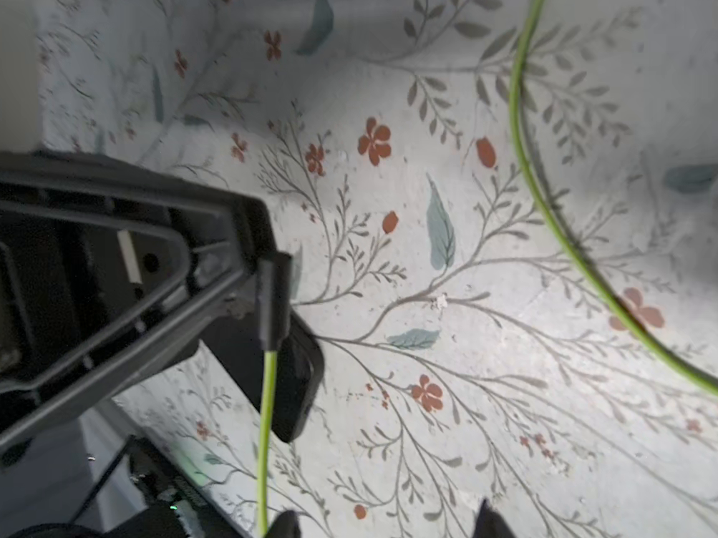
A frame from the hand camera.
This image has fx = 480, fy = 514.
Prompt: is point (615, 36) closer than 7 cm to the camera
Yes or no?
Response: No.

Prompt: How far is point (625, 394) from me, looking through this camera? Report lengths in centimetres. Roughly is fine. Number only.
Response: 14

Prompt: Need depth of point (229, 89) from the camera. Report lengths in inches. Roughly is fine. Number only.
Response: 10

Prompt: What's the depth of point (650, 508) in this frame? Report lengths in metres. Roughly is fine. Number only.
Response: 0.14

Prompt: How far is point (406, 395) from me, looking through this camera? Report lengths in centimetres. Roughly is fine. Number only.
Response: 20

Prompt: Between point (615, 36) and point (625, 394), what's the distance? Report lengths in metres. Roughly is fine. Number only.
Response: 0.09

